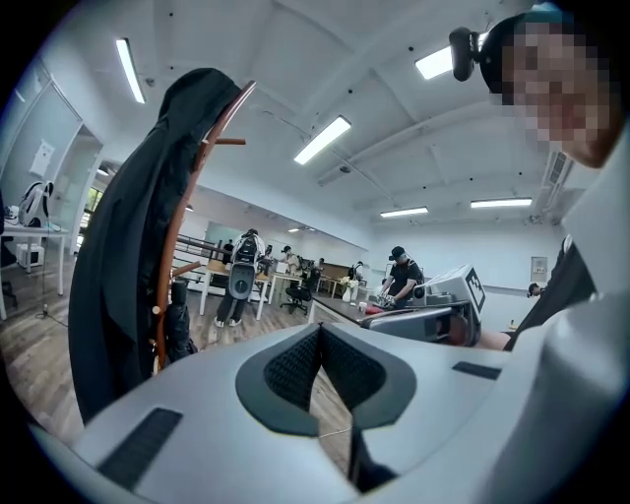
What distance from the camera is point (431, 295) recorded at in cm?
16.8

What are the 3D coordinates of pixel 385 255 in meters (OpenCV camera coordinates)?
(2.371, 0.192, 4.857)

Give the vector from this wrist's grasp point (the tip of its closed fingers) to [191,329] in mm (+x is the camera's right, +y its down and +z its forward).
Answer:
(-1544, 924, 1269)

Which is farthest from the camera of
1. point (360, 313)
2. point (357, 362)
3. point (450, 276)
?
point (360, 313)

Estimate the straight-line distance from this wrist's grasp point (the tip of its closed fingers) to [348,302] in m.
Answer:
1.932

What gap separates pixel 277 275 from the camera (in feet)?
11.400

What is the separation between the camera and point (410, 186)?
3.152 meters

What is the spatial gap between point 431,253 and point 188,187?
5.043 m

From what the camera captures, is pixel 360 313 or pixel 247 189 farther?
pixel 247 189

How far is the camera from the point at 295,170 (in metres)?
3.571

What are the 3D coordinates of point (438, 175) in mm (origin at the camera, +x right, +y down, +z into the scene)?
(2626, -1602, 2477)

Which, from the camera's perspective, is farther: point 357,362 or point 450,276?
point 450,276

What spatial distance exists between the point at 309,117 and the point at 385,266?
4.647 m

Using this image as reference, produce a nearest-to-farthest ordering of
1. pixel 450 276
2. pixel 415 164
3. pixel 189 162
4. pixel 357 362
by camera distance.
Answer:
pixel 357 362, pixel 450 276, pixel 189 162, pixel 415 164

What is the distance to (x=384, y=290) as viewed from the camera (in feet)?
7.707

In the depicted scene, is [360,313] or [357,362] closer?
[357,362]

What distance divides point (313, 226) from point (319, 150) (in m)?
2.204

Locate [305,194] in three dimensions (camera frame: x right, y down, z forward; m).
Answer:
(-0.290, -1.481, 3.816)

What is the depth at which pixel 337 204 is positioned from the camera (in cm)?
438.7

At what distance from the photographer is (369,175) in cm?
329.1

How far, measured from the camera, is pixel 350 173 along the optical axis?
11.242ft

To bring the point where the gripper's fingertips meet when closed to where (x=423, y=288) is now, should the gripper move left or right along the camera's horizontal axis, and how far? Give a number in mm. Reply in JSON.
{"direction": "right", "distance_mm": 146}

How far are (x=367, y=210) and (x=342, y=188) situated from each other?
119.1cm

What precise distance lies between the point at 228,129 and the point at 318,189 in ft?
8.758

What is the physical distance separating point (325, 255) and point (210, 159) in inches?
170.33

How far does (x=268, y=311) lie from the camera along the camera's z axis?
9.549 ft

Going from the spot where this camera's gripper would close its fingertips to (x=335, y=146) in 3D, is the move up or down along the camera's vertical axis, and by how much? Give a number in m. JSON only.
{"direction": "up", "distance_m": 2.256}
